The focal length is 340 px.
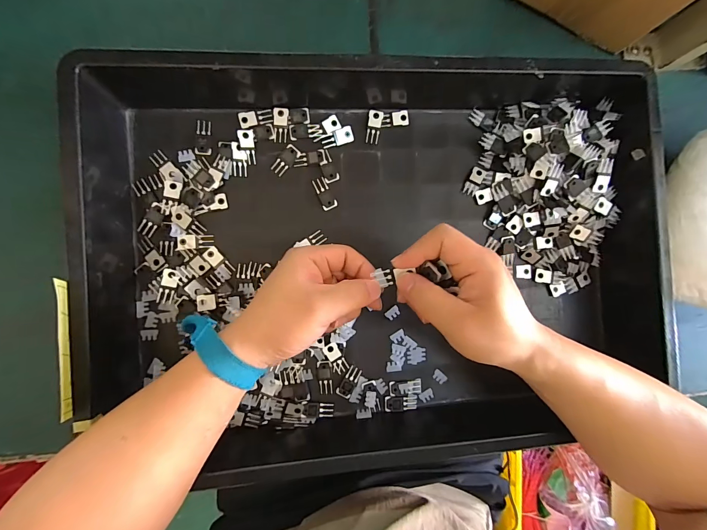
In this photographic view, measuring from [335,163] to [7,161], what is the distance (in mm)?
345

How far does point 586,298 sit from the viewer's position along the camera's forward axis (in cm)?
39.7

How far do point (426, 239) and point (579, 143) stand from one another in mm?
233

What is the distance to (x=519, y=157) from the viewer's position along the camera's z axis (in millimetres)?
361

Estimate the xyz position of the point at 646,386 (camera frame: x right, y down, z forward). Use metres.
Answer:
(0.231, 0.096, 0.265)

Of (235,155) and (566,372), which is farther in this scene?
(235,155)

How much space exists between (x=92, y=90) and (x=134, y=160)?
69 millimetres

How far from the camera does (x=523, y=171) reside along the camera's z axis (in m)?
0.364

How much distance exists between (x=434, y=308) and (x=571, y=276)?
0.247 meters

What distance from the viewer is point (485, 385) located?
37.1 cm

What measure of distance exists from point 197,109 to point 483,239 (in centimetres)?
33.9

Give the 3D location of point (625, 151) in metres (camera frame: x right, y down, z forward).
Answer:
(0.293, -0.122, 0.361)

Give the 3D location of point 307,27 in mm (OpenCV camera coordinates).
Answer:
(-51, -264, 373)

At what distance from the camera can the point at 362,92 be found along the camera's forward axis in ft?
1.187

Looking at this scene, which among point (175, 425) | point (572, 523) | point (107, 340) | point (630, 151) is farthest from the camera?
point (572, 523)

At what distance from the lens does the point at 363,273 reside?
0.277 metres

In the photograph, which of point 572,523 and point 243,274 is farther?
point 572,523

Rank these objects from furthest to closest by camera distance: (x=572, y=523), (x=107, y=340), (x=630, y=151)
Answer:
(x=572, y=523) > (x=630, y=151) > (x=107, y=340)

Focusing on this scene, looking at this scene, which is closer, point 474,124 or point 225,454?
point 225,454

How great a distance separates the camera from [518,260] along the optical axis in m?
0.388

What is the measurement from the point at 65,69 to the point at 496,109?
41.3 cm

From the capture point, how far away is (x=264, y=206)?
0.358 meters

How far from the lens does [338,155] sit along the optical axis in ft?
1.197
